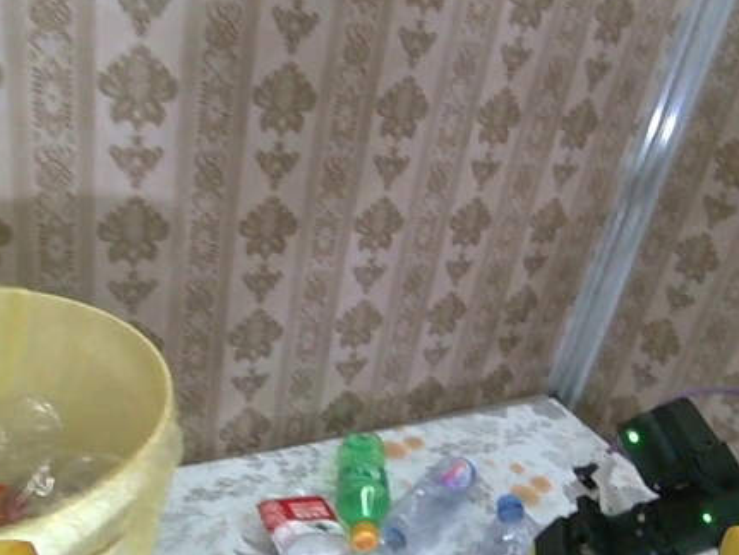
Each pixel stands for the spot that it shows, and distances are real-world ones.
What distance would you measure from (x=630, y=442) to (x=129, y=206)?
0.507 meters

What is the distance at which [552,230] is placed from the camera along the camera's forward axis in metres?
0.960

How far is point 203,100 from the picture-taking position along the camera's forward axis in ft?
2.064

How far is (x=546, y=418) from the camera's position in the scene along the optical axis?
1.024m

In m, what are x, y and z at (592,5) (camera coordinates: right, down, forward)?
(0.264, -0.321, 0.813)

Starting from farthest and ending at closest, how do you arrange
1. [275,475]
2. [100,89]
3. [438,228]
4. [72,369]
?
[438,228] → [275,475] → [100,89] → [72,369]

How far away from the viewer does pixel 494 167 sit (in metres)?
0.850

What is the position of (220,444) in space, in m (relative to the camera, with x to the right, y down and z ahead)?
(-0.186, 0.208, 0.817)

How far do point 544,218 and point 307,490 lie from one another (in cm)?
48.9

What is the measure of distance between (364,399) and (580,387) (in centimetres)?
40.8

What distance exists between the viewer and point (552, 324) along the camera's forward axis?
1.062 metres

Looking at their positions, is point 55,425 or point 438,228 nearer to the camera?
point 55,425

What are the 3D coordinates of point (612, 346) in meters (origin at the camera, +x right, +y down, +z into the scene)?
(0.385, 0.111, 1.054)

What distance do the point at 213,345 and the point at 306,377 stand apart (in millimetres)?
143

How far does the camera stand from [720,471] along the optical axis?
1.732 feet

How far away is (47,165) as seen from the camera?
0.583 meters

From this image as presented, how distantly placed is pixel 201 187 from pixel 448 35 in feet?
1.018

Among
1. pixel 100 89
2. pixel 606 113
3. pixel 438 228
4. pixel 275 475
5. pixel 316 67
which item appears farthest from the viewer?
pixel 606 113

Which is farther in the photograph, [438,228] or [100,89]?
[438,228]

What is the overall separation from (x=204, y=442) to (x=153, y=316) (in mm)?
196

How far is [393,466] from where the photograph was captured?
85.1cm

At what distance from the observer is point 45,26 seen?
53.9 centimetres

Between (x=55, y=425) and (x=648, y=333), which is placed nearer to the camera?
(x=55, y=425)
